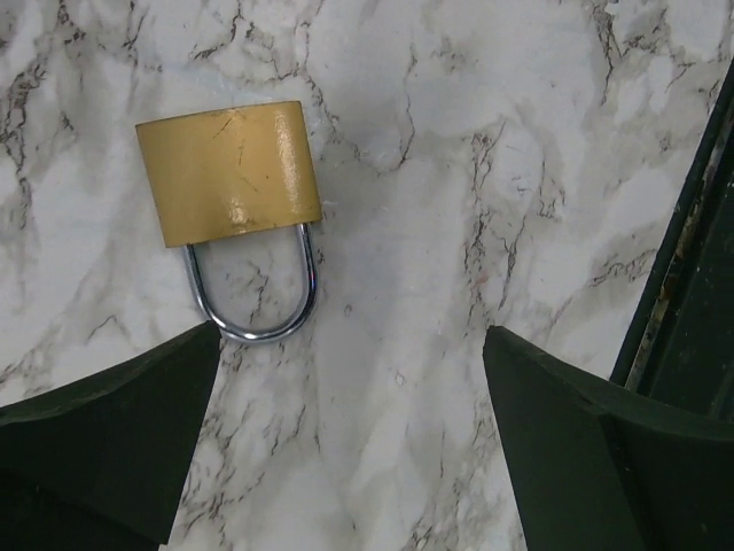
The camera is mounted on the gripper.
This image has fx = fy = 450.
Tell me the sideways offset of the brass padlock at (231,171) relative to the end effector. (Unit: centimeters)
Left: 5.0 cm.

How much approach distance remains between the fingertips and the brass padlock in centimeters?
6.8 cm.

